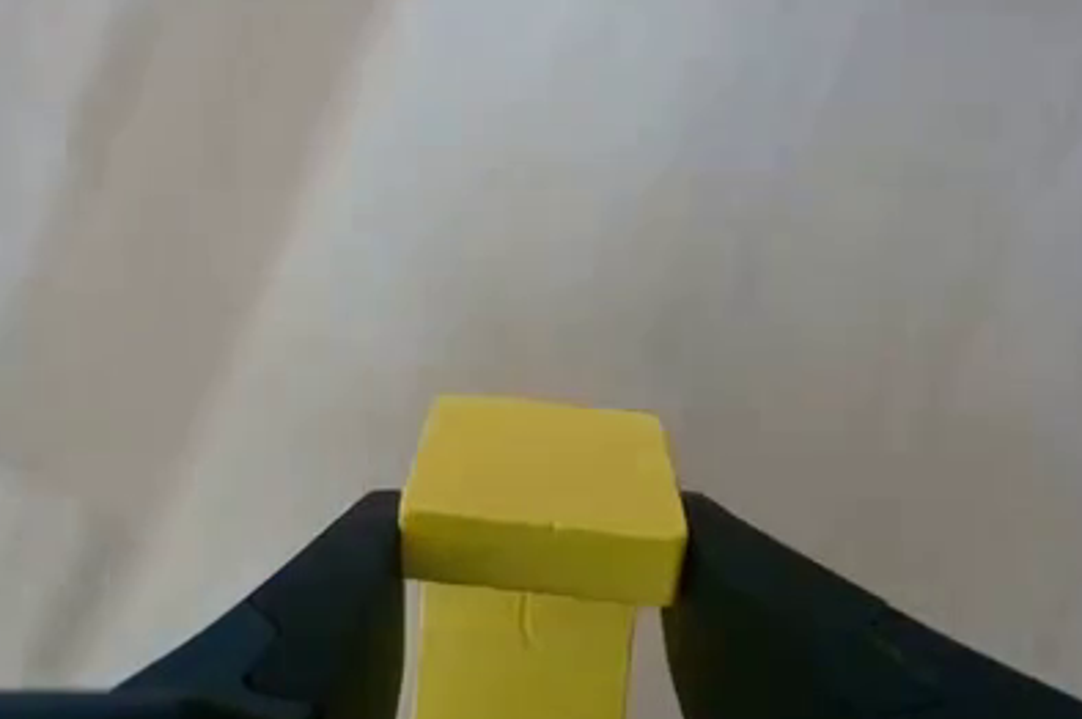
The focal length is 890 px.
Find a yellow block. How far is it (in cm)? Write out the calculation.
Position in the image: (542, 511)
Endpoints: (407, 483), (682, 513)
Size in the image = √((682 − 407)² + (513 − 483)²) = 277 px
Actual size ≈ 3.0 cm
Depth = focal length × actual size ÷ size in the image = 890 × 3.0 ÷ 277 = 9.6 cm
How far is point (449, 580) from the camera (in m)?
0.094
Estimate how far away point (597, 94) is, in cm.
18.7
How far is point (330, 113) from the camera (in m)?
0.191
